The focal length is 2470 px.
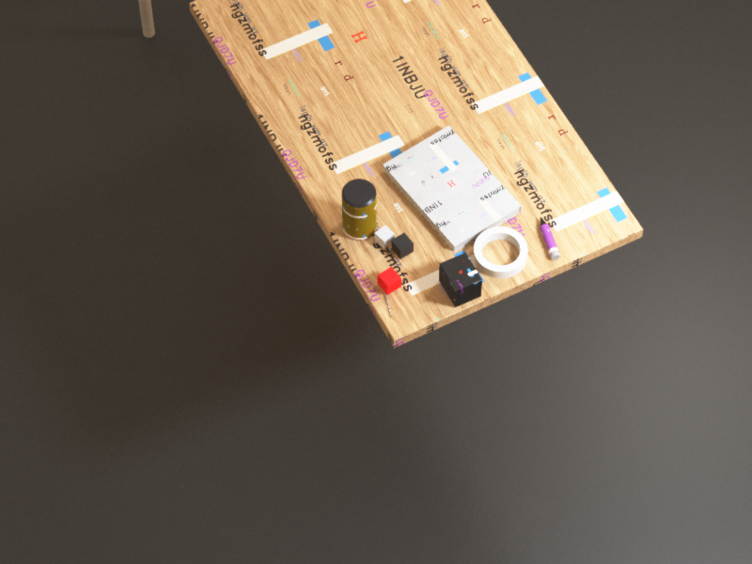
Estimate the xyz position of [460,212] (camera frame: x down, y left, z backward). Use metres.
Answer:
(-0.134, -0.163, -4.790)

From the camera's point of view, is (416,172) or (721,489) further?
(721,489)

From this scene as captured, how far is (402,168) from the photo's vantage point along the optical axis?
4.845 m

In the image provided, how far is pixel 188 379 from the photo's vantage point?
5354 mm

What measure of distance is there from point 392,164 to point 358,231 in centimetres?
17.7

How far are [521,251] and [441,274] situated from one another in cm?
16.6

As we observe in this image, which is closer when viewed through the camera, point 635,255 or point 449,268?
point 449,268

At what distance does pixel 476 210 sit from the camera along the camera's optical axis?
15.725 feet

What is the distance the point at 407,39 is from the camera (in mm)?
5042

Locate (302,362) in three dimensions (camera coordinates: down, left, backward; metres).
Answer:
(0.175, 0.161, -5.376)

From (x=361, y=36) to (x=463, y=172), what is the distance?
408 mm

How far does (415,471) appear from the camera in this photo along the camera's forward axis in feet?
17.168

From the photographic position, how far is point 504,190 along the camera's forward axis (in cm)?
481.7

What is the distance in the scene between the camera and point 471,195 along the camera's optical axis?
4.810 meters

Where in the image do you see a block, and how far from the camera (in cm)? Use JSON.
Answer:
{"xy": [402, 245], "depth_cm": 474.0}

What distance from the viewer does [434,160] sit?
485.6cm

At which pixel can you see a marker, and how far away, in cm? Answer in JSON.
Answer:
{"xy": [549, 240], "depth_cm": 476.0}

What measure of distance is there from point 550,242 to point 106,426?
3.699 ft
